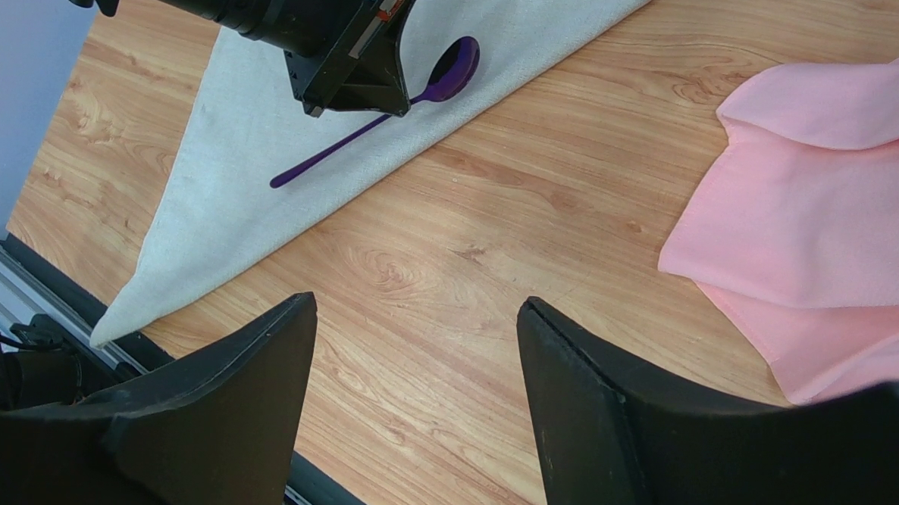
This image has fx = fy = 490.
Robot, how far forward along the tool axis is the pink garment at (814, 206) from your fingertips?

Around 114 millimetres.

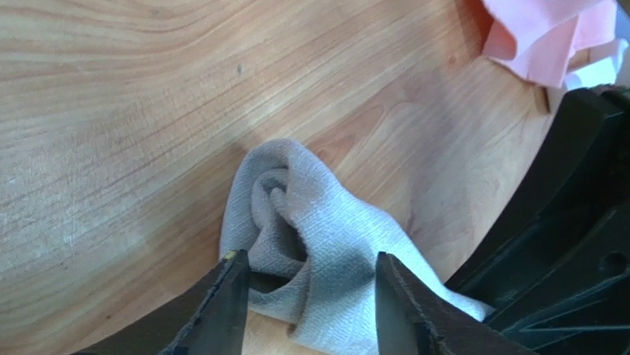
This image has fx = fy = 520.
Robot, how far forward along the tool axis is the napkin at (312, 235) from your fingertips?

Around 6 millimetres.

